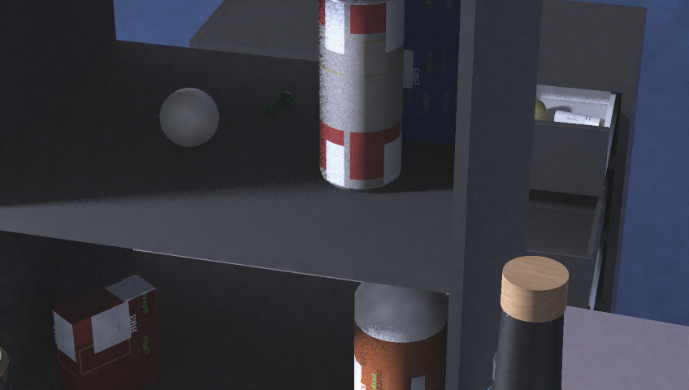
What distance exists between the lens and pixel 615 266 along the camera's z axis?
7.435 feet

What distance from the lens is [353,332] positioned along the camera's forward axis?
1.150 meters

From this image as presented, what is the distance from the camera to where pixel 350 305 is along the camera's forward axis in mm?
1184

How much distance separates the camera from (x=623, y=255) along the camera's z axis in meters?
2.912

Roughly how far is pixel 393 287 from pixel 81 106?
269 millimetres

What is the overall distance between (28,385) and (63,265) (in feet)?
0.314

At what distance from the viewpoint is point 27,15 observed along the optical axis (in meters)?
1.011

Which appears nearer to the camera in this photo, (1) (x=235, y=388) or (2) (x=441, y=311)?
(2) (x=441, y=311)

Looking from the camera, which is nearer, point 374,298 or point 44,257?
point 374,298

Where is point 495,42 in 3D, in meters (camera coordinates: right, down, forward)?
(0.087, -0.088, 0.853)

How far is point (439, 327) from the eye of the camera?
98.3cm

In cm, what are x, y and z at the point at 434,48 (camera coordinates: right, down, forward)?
(5.9, -9.7, 97.4)

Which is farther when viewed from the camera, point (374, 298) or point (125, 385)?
point (125, 385)

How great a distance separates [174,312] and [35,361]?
0.127 meters

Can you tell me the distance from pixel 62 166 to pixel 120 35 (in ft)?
9.797

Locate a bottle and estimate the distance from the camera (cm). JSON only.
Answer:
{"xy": [399, 338], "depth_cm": 97.2}

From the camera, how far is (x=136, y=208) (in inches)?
36.50

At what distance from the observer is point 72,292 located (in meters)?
1.146
